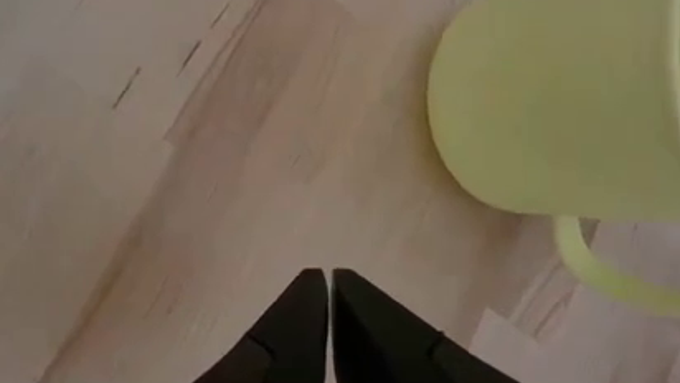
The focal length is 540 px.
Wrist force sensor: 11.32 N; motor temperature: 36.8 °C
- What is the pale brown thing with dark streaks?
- It is a wooden surface.
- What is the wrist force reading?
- The wrist force reading is 11.32 N.
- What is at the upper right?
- It is a pale yellow mug with a handle.
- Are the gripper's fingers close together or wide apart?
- The gripper's fingers are close together.
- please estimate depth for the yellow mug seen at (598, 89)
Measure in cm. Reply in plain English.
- Seen from the camera, the yellow mug seen at (598, 89) lies at a depth of 14.2cm.
